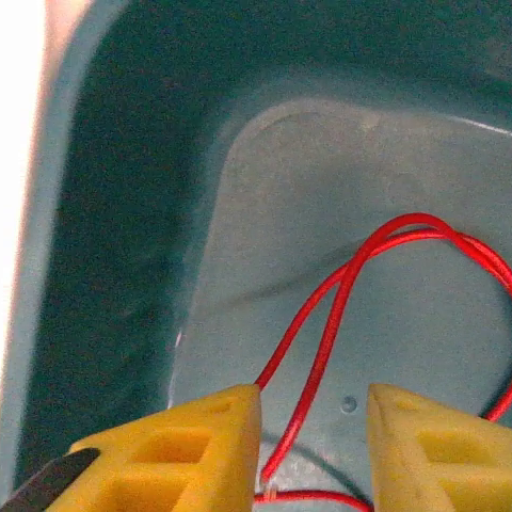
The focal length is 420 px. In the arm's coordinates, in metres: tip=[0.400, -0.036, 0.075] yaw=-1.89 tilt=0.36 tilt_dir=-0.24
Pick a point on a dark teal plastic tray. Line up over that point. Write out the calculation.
Dark teal plastic tray: pixel (228, 143)
Spot straight below the gripper: (317, 335)
Error right in the image ≈ -0.030 m
Error up in the image ≈ 0.065 m
Image right, in the arm's axes = (cos(yaw), sin(yaw)) = (cos(-1.89), sin(-1.89)) = (-0.314, -0.949)
Image up, in the arm's axes = (-sin(yaw), cos(yaw)) = (0.949, -0.314)
Move = error right * image right + error up * image up = -0.030 * (-0.314, -0.949) + 0.065 * (0.949, -0.314) = (0.071, 0.008) m
New position = tip + move = (0.400, -0.036) + (0.071, 0.008) = (0.471, -0.028) m
Length of the move = sqrt(0.071^2 + 0.008^2) = 0.071 m
Lined up before the move (within 0.02 m)? 0.071 >= 0.02, so no
